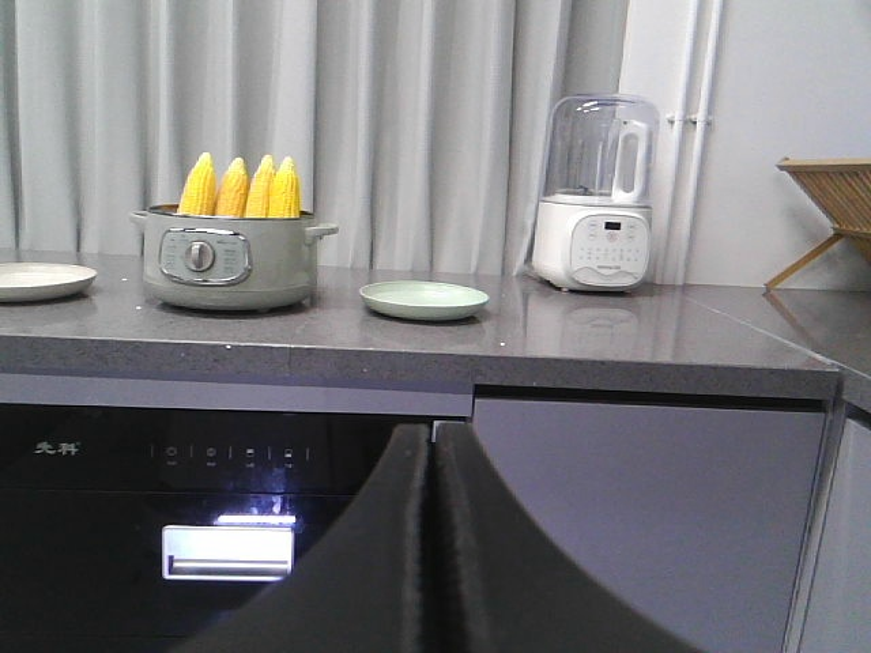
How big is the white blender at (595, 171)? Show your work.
Physical span: about 35.8 cm
Edge pixels: (588, 290), (600, 96)
Span in pixels = sqrt((600 - 588)^2 + (290 - 96)^2) = 194 px
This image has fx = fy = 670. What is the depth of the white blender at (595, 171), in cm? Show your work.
Depth = focal length * physical span / span in pixels = 670 * 35.8 / 194 = 123.6 cm
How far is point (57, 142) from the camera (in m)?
1.354
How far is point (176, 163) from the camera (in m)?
1.362
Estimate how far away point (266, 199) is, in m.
1.060
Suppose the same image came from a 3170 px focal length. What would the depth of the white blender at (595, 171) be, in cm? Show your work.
Depth = focal length * physical span / span in pixels = 3170 * 35.8 / 194 = 585.0 cm
